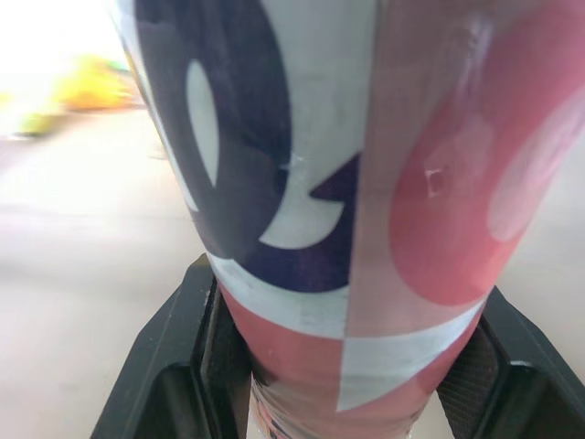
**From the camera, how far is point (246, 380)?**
7.1 centimeters

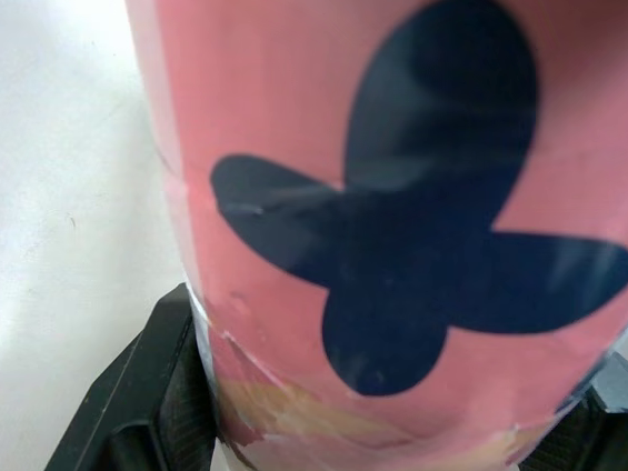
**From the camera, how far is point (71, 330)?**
11.4 centimeters

